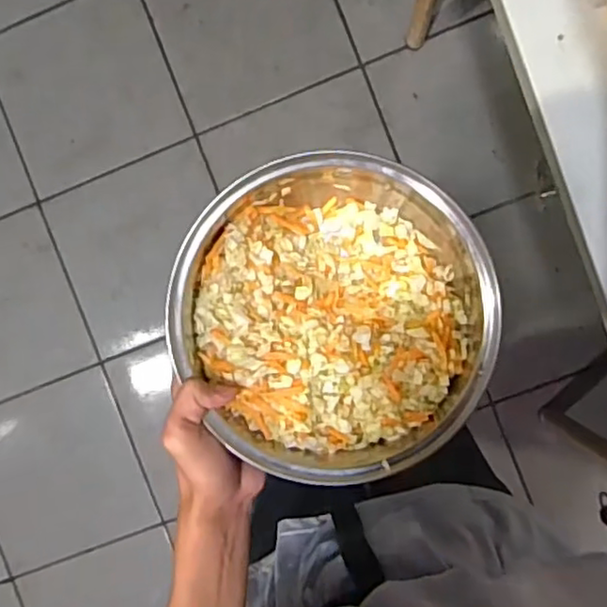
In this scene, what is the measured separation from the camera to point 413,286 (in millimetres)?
477

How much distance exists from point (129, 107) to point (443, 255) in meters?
1.148

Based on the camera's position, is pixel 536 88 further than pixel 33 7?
No

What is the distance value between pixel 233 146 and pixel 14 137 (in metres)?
0.495

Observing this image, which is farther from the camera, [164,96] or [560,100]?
[164,96]

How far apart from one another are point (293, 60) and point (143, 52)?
33.3 cm

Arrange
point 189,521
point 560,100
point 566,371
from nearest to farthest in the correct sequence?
point 189,521
point 560,100
point 566,371

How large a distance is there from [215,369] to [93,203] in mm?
1095

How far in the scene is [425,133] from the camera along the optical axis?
1389 millimetres

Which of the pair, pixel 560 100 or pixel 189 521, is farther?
pixel 560 100

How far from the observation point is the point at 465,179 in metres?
1.389

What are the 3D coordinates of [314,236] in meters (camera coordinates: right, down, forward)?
(0.008, -0.051, 0.488)

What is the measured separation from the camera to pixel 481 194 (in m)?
1.384

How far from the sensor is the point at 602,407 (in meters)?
1.286

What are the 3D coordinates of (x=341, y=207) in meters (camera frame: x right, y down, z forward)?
(0.029, -0.073, 0.484)

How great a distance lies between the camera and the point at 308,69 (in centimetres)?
139.8

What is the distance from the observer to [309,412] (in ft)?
1.491

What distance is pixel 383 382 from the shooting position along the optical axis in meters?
0.453

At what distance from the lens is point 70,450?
1.551m

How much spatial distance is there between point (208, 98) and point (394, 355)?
110.9 centimetres

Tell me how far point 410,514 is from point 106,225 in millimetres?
1096

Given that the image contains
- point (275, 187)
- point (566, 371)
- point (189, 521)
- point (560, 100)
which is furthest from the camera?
point (566, 371)

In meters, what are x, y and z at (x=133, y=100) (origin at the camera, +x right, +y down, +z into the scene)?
(-0.377, -0.452, 1.428)
